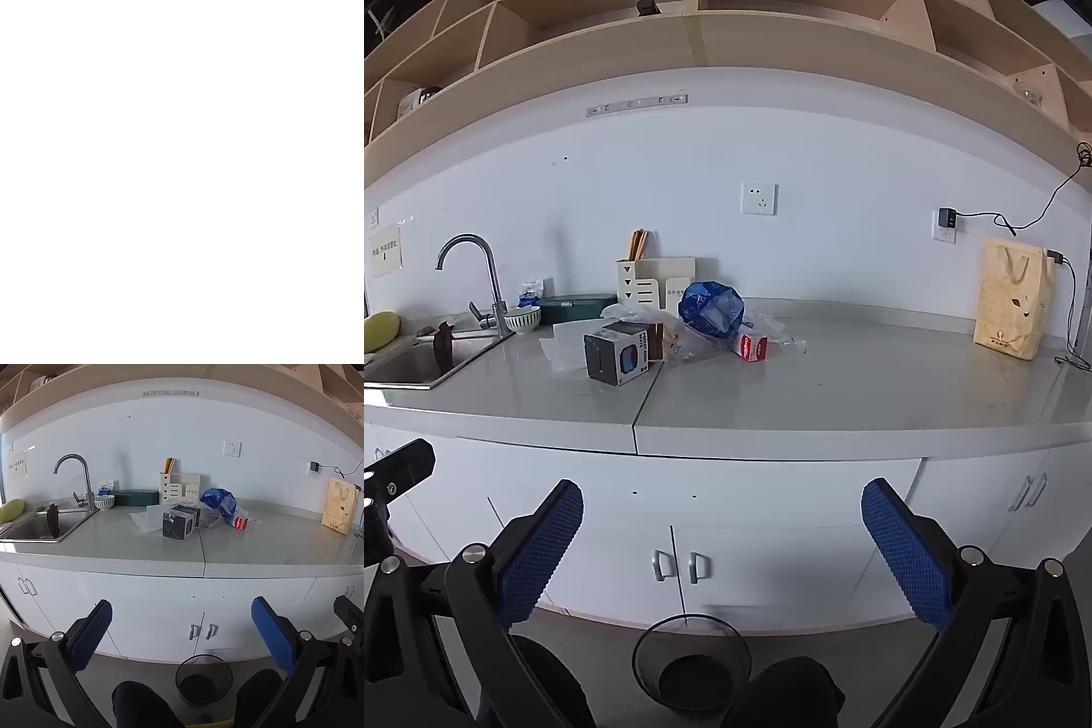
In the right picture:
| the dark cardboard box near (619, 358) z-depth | 54 cm |
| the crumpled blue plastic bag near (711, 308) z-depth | 65 cm |
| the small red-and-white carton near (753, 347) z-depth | 65 cm |
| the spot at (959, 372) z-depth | 66 cm |
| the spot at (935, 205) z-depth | 86 cm |
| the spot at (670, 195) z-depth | 88 cm |
